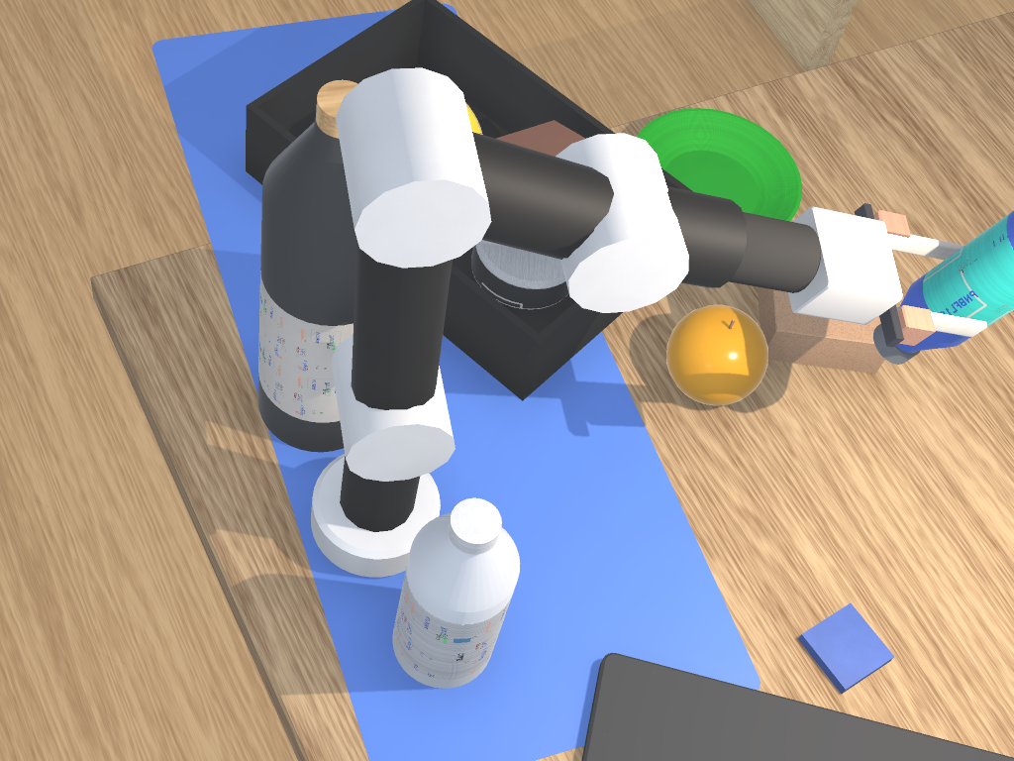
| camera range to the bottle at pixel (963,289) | 90cm |
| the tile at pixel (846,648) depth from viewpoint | 103cm |
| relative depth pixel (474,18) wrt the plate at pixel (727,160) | 107cm |
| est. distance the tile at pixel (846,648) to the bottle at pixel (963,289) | 28cm |
